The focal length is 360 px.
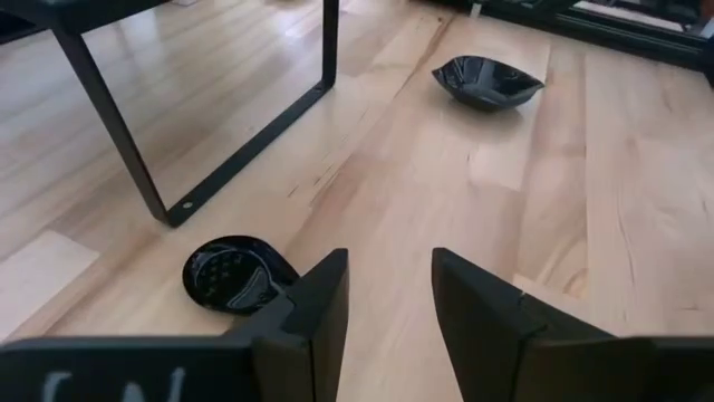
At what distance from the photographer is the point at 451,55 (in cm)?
43.5

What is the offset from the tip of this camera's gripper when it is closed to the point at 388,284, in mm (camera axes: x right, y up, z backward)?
(8, -29, -112)

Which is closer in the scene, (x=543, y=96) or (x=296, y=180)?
(x=296, y=180)

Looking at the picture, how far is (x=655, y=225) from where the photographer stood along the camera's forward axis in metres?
0.278

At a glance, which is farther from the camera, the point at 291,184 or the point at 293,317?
the point at 291,184

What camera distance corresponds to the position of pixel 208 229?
235 mm

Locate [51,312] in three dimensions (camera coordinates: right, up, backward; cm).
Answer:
(-16.4, -5.7, -19.0)

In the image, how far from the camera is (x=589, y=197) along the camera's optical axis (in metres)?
0.292

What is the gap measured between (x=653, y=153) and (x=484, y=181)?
0.190 m

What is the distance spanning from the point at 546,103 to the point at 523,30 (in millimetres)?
190

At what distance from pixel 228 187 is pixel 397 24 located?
1.152 feet

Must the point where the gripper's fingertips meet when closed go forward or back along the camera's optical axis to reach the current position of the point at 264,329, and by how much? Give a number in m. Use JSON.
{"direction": "back", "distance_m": 0.049}

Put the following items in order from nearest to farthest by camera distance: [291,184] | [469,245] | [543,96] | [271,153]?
[469,245]
[291,184]
[271,153]
[543,96]

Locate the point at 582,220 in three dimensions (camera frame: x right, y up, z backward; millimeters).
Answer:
(171, -12, -274)

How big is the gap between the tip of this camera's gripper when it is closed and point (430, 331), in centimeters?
11.2

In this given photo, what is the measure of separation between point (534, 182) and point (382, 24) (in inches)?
12.14

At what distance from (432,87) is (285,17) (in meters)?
0.225

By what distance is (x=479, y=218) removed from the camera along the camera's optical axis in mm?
264

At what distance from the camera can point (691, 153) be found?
1.148ft

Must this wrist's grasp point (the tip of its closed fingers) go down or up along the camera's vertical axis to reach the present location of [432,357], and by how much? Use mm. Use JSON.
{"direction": "down", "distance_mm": 63}

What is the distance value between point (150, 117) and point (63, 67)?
0.412ft

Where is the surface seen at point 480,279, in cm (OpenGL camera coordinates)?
(2.7, -1.6, -7.9)

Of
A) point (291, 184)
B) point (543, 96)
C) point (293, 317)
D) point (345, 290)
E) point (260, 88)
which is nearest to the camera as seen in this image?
point (293, 317)

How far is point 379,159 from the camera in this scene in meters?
0.298

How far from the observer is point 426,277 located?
22.7 centimetres

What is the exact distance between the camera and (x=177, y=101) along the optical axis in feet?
1.061

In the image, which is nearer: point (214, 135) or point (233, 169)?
point (233, 169)
